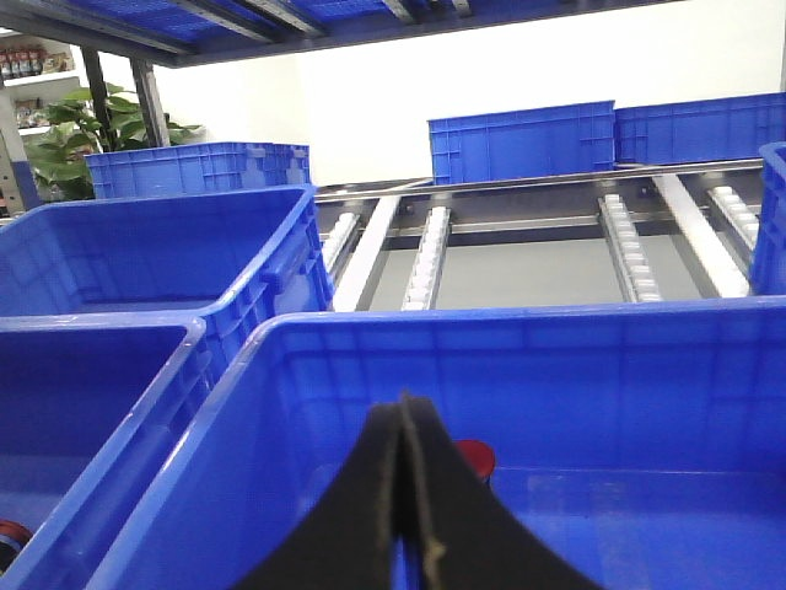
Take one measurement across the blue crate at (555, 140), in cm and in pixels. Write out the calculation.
Physical span ~ 40.2 cm
Edge pixels: (431, 152), (613, 135)
Span in the image = sqrt((613 - 431)**2 + (152 - 135)**2) = 183 px
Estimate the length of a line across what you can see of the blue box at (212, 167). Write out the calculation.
Physical span ~ 63.8 cm
Edge pixels: (93, 179), (307, 158)
Span in the image = sqrt((307 - 93)**2 + (179 - 158)**2) = 215 px
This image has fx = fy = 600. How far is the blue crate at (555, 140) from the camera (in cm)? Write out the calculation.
Depth = focal length * physical span / span in the image = 600 * 40.2 / 183 = 131.8 cm
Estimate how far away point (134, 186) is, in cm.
157.3
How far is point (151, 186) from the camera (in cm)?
157.2
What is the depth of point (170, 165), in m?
1.548
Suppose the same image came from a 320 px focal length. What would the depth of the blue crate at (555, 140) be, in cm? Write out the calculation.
Depth = focal length * physical span / span in the image = 320 * 40.2 / 183 = 70.3 cm
